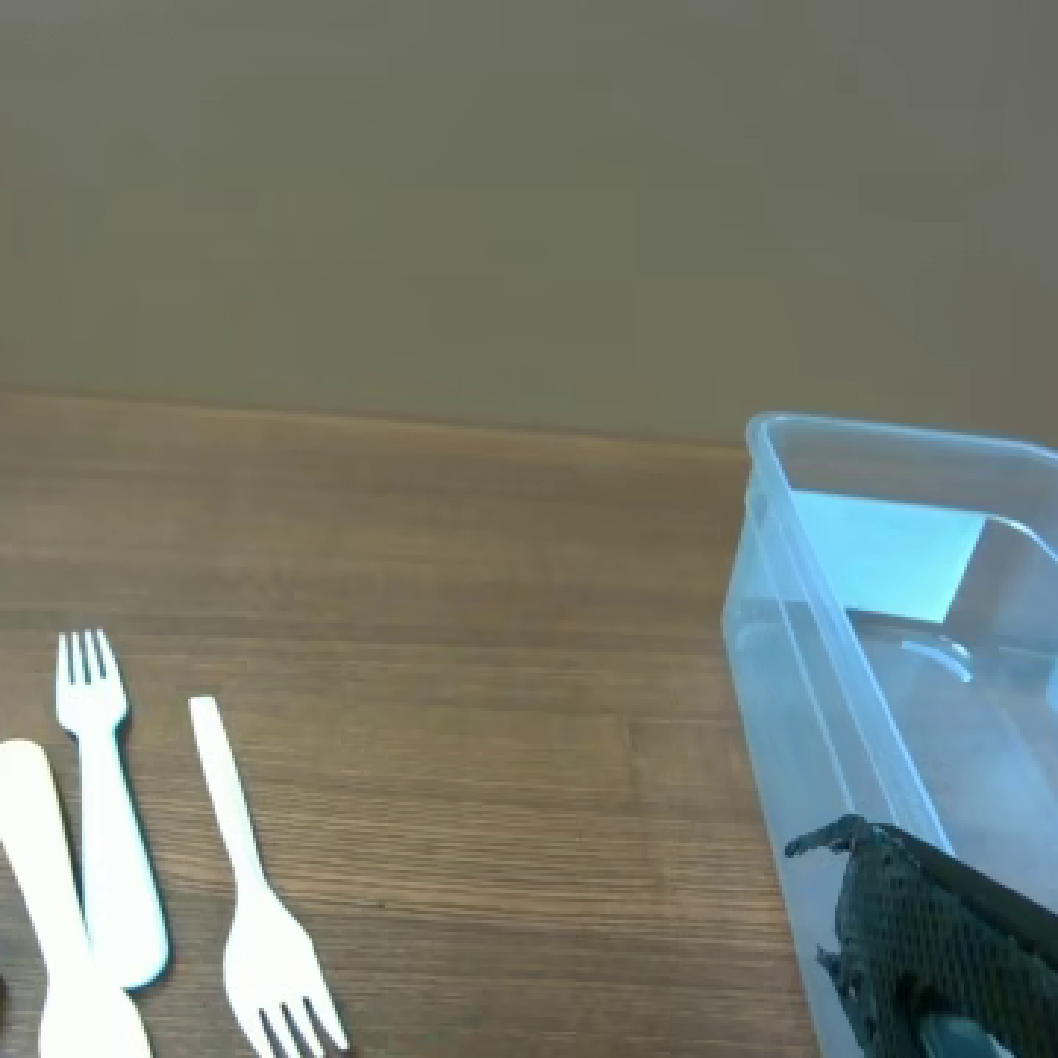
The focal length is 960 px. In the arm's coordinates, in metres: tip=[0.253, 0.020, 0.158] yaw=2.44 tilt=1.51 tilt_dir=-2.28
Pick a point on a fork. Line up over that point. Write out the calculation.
Fork: at (274, 971)
Going straight down, the gripper lands: below the image
Error right in the image ≈ -0.021 m
Error up in the image ≈ 0.107 m
Image right, in the arm's axes = (cos(yaw), sin(yaw)) = (cos(2.44), sin(2.44)) = (-0.764, 0.645)
Image up, in the arm's axes = (-sin(yaw), cos(yaw)) = (-0.645, -0.764)
Move = error right * image right + error up * image up = -0.021 * (-0.764, 0.645) + 0.107 * (-0.645, -0.764) = (-0.053, -0.095) m
New position = tip + move = (0.253, 0.020) + (-0.053, -0.095) = (0.200, -0.075) m
Length of the move = sqrt((-0.053)^2 + (-0.095)^2) = 0.109 m
Lined up already (within 0.02 m)? 0.109 >= 0.02, so no
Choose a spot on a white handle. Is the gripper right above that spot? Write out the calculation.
White handle: at (116, 871)
Going straight down, the gripper lands: below the image
Error right in the image ≈ -0.073 m
Error up in the image ≈ 0.137 m
Image right, in the arm's axes = (cos(yaw), sin(yaw)) = (cos(2.44), sin(2.44)) = (-0.764, 0.645)
Image up, in the arm's axes = (-sin(yaw), cos(yaw)) = (-0.645, -0.764)
Move = error right * image right + error up * image up = -0.073 * (-0.764, 0.645) + 0.137 * (-0.645, -0.764) = (-0.033, -0.152) m
New position = tip + move = (0.253, 0.020) + (-0.033, -0.152) = (0.220, -0.132) m
Length of the move = sqrt((-0.033)^2 + (-0.152)^2) = 0.156 m
Lined up (within 0.02 m)? 0.156 >= 0.02, so no
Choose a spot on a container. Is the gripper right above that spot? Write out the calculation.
Container: at (1018, 692)
Going straight down, the gripper lands: below the image
Error right in the image ≈ 0.283 m
Error up in the image ≈ 0.256 m
Image right, in the arm's axes = (cos(yaw), sin(yaw)) = (cos(2.44), sin(2.44)) = (-0.764, 0.645)
Image up, in the arm's axes = (-sin(yaw), cos(yaw)) = (-0.645, -0.764)
Move = error right * image right + error up * image up = 0.283 * (-0.764, 0.645) + 0.256 * (-0.645, -0.764) = (-0.381, -0.013) m
New position = tip + move = (0.253, 0.020) + (-0.381, -0.013) = (-0.128, 0.007) m
Length of the move = sqrt((-0.381)^2 + (-0.013)^2) = 0.381 m
Lined up (within 0.02 m)? 0.381 >= 0.02, so no
